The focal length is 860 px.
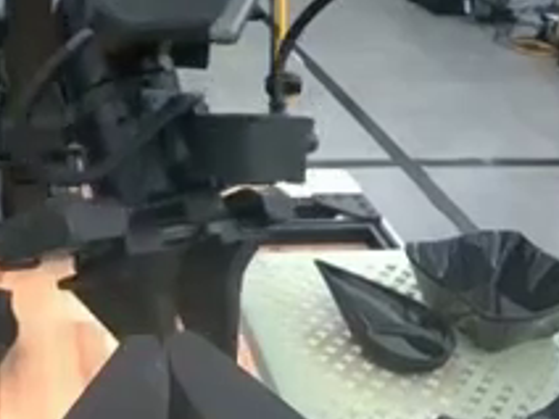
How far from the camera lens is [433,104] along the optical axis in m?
3.73

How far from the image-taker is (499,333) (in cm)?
50.8

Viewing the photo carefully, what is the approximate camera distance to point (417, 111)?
11.879ft

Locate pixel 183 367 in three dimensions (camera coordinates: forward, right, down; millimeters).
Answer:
(93, -11, 17)

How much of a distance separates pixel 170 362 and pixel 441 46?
4548mm

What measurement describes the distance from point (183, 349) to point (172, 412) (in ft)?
0.06

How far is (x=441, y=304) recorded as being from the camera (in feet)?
1.74

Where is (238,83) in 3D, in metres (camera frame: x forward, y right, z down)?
(3.507, -0.177, -0.508)

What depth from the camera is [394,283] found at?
0.55 metres

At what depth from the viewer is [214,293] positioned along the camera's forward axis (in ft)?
1.41

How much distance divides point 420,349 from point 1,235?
24.7 centimetres

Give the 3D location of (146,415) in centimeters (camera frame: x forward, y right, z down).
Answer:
(7.9, -1.3, 1.9)

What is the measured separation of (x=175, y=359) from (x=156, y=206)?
0.29 metres

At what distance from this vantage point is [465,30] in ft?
15.71

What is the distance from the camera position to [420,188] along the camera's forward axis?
117.93 inches

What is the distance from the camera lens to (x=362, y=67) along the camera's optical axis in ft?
13.41
